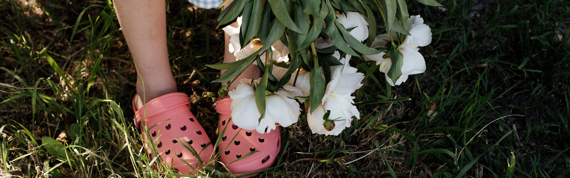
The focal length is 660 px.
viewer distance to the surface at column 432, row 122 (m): 1.35
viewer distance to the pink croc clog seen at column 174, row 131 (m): 1.30
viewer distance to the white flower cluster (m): 0.99
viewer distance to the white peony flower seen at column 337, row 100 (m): 0.99
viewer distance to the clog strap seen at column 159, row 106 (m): 1.30
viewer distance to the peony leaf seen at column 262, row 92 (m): 0.97
